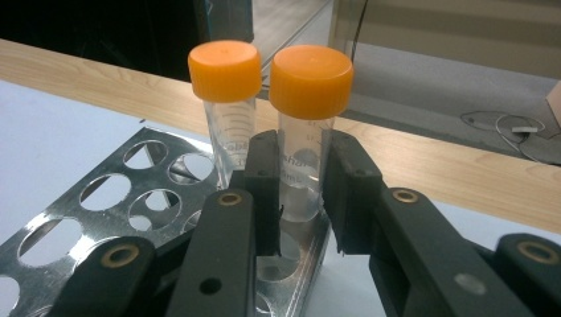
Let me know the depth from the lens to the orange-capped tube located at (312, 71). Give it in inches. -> Roughly 2.3 in
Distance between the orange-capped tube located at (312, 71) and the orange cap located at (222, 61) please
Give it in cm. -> Roughly 3.1 cm
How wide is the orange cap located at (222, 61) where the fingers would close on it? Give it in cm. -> Roughly 2.0 cm
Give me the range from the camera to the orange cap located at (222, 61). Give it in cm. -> Roughly 7.8 cm
